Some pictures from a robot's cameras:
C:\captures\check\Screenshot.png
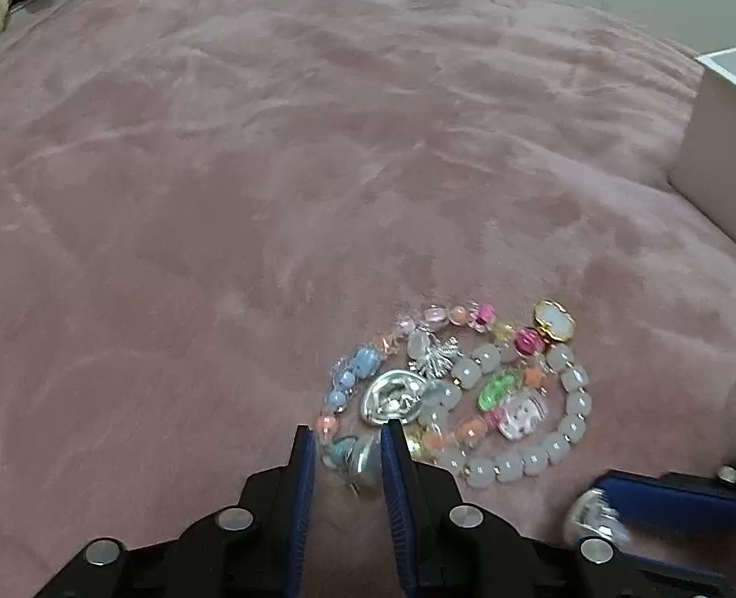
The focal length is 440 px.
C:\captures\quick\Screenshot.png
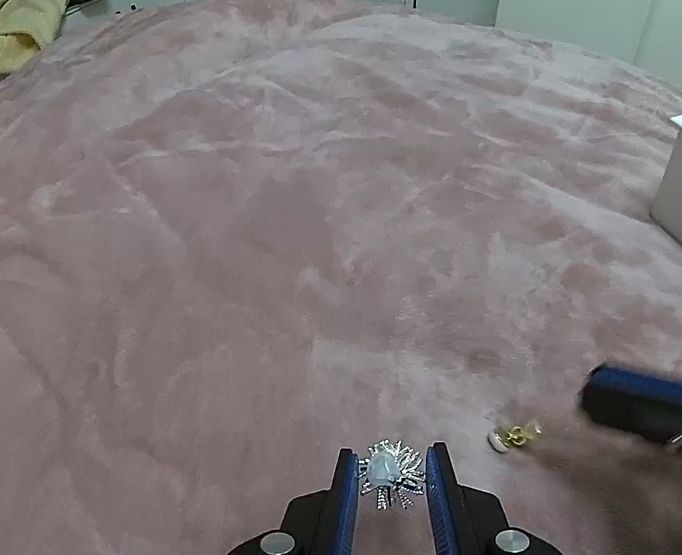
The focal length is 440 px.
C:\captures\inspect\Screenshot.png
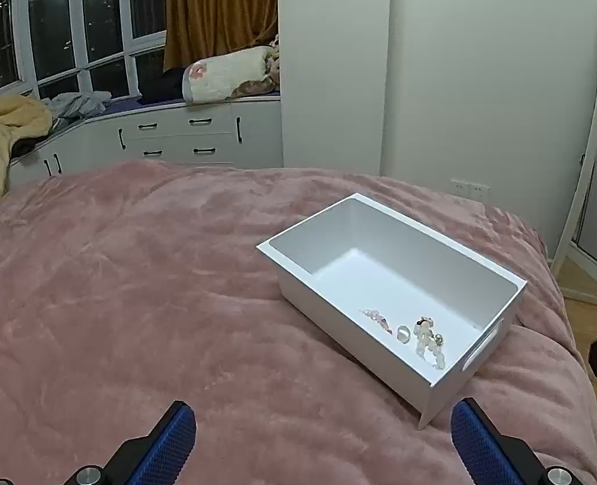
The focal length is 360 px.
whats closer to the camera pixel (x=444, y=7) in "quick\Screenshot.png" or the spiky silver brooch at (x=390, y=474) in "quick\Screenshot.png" It looks like the spiky silver brooch at (x=390, y=474) in "quick\Screenshot.png" is nearer.
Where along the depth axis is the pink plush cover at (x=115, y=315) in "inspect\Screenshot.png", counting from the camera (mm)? 486 millimetres or so.
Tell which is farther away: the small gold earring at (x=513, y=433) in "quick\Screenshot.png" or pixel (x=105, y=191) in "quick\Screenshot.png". Pixel (x=105, y=191) in "quick\Screenshot.png" is deeper.
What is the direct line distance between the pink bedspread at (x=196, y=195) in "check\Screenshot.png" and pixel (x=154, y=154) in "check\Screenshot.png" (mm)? Close to 49 millimetres.
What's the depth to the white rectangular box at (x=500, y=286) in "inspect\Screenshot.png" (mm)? 363 millimetres.
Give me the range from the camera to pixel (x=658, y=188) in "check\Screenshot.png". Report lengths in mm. 223 millimetres, roughly.
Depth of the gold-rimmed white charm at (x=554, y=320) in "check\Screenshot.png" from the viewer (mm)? Depth: 161 millimetres.
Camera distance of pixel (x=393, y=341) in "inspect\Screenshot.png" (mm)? It's about 312 millimetres away.
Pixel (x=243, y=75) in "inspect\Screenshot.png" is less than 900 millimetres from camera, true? no
